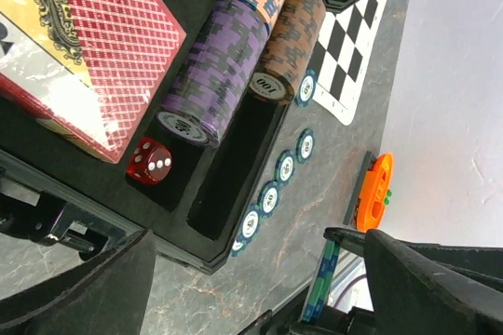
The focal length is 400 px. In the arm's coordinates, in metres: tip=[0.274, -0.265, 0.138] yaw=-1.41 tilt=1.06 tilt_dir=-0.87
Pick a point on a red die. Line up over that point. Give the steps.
Red die: pixel (151, 159)
Where the gripper would land: (140, 197)
Offset right in the picture ≈ 0.014 m
Offset up in the picture ≈ 0.013 m
Picture right, in the arm's axes = (cos(yaw), sin(yaw)) = (cos(-1.41), sin(-1.41)) = (0.160, -0.987)
Picture up, in the arm's axes = (-sin(yaw), cos(yaw)) = (0.987, 0.160)
Move = offset right × picture right + offset up × picture up = 0.014 × (0.160, -0.987) + 0.013 × (0.987, 0.160) = (0.015, -0.012) m
New position = tip + move = (0.274, -0.265) + (0.015, -0.012) = (0.289, -0.277) m
Distance to move = √(0.015² + (-0.012)²) = 0.019 m
Already lined up (within 0.02 m)? 0.019 < 0.02, so yes
